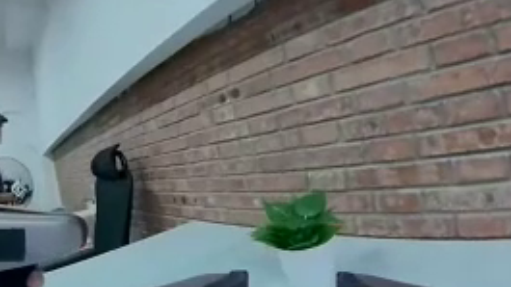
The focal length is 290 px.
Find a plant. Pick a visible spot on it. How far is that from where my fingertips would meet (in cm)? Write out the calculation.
Where the fingertips would meet: pixel (277, 269), depth ≈ 10.7 cm
Plant: pixel (303, 224), depth ≈ 47.2 cm
Forward = object depth − fingertip depth = 47.2 − 10.7 = 36.5 cm
Right of the fingertips ≈ 2.1 cm
Down from the fingertips ≈ 10.0 cm
Total distance = √(forward² + right² + down²) = √(36.5² + 2.1² + 10.0²) = 37.9 cm
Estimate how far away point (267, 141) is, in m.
0.836
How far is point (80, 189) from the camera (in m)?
2.428
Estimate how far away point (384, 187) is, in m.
0.633
